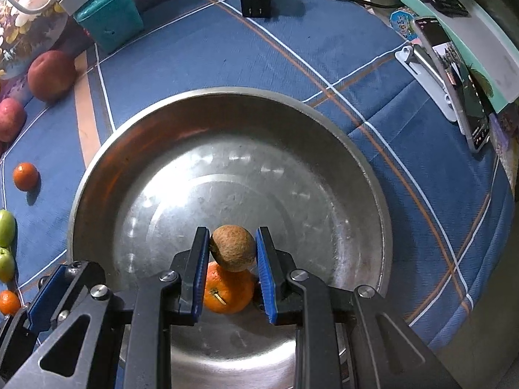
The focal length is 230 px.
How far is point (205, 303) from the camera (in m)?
0.121
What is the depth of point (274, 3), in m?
0.241
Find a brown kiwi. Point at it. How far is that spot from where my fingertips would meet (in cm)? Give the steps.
Where the fingertips would meet: at (231, 238), depth ~ 12.9 cm
Brown kiwi: at (232, 247), depth ~ 10.7 cm
Forward = object depth - fingertip depth = 10.7 - 12.9 = -2.2 cm
Right of the fingertips ~ 0.0 cm
Down from the fingertips ~ -0.1 cm
Straight-line distance = sqrt(forward**2 + right**2 + down**2) = sqrt((-2.2)**2 + 0.0**2 + (-0.1)**2) = 2.2 cm
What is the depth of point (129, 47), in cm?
24.8
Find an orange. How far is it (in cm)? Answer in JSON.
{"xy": [229, 291], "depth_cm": 11.7}
